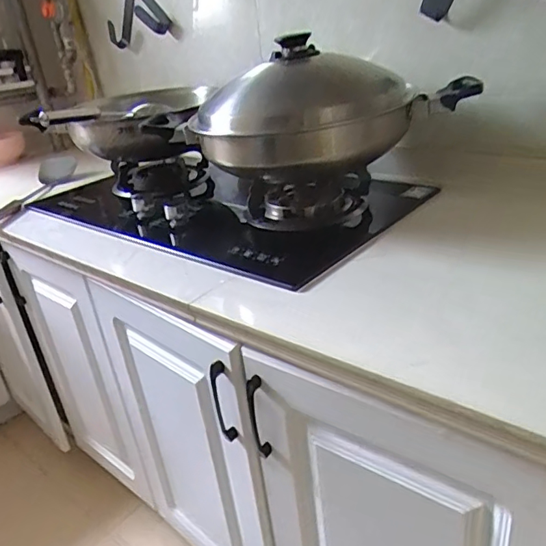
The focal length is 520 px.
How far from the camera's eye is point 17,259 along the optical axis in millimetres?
1019

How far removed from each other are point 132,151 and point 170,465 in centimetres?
58.3

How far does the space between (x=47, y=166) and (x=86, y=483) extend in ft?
2.566

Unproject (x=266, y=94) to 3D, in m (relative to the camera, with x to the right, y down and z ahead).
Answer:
(-0.010, -0.259, 0.748)

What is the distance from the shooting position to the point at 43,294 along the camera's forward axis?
102.0 cm

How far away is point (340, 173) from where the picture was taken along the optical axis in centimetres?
81.8

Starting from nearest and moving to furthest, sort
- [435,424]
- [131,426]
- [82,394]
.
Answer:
[435,424] → [131,426] → [82,394]

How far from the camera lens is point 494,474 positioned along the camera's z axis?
0.454m

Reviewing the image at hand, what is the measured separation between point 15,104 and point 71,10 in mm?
294

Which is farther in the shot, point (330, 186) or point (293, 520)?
point (330, 186)

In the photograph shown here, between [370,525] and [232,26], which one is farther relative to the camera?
[232,26]

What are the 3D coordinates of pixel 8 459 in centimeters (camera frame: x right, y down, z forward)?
(-72.4, 51.1, 141.5)

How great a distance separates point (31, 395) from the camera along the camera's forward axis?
4.283 feet

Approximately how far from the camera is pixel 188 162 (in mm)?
1133

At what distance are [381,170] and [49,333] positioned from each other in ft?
2.489

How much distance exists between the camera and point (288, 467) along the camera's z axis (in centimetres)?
65.3

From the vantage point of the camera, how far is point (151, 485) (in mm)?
1048

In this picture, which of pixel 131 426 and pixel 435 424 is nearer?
pixel 435 424

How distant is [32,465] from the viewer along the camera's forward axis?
54.56 inches

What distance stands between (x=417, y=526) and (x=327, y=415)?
15.7cm

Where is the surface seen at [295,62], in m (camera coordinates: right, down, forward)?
(0.033, -0.311, 0.763)

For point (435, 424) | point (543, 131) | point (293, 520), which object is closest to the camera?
point (435, 424)

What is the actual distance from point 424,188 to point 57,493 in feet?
3.762
